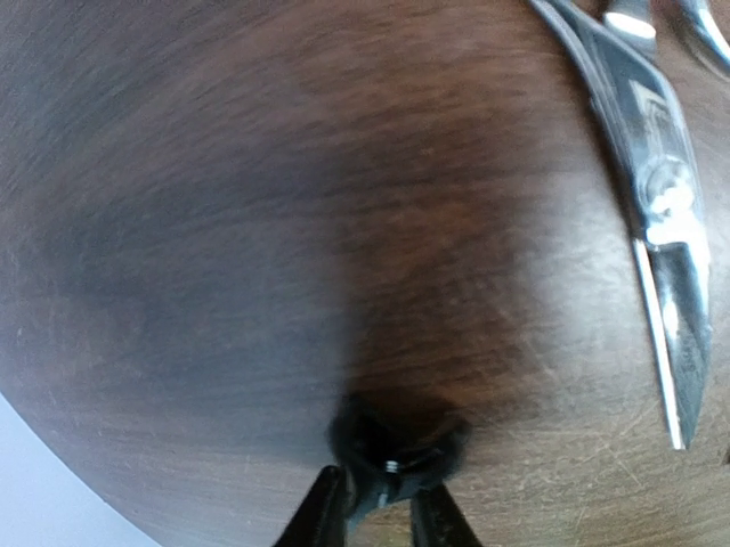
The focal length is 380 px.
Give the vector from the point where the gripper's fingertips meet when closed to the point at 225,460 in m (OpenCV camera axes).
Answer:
(-0.048, 0.003, 0.013)

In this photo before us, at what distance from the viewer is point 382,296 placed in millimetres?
65

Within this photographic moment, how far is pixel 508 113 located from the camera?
4.6 centimetres

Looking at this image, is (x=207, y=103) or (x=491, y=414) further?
(x=491, y=414)

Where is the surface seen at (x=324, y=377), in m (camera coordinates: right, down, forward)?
(-0.010, 0.019, 0.077)

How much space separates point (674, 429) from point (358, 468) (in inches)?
3.16

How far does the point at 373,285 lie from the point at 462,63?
0.04 meters

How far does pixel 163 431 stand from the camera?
0.346 feet

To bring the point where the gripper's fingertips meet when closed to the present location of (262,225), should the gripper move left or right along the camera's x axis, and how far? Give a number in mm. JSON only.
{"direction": "left", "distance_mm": 20}

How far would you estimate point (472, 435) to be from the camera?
80 mm

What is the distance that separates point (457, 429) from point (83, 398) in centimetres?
12.9

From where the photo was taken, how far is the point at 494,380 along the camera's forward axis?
7.1cm

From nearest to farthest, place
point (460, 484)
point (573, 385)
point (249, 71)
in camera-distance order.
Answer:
point (249, 71), point (573, 385), point (460, 484)

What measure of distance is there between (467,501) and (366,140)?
9.9cm

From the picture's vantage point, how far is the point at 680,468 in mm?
80

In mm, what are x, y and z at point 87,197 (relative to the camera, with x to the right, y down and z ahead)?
(-60, -18, 64)

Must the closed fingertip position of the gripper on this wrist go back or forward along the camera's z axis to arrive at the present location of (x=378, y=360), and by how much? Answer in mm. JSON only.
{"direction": "back", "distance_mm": 21}

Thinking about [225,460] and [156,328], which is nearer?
[156,328]

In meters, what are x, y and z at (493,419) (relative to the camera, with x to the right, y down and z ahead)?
(0.026, 0.029, 0.077)

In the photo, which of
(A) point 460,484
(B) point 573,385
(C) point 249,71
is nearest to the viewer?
(C) point 249,71

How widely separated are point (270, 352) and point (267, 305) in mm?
12

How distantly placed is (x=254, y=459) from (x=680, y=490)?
138 mm

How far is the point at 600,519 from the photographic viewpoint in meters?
0.10

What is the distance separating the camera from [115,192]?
6.2cm

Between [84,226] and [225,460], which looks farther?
[225,460]

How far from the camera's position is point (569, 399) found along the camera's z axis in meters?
0.07

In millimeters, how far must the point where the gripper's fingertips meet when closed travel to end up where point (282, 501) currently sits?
45
